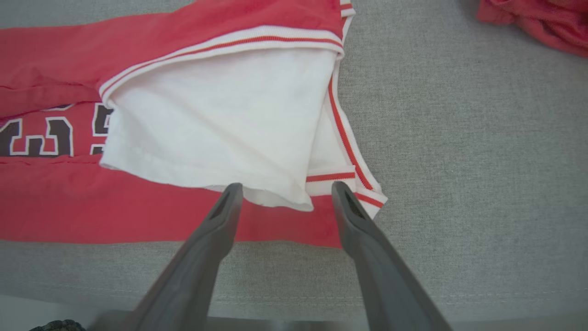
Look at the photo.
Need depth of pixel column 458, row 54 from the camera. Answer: 0.160 metres
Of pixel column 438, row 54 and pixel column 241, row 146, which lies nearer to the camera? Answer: Pixel column 241, row 146
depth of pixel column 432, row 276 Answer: 0.139 metres
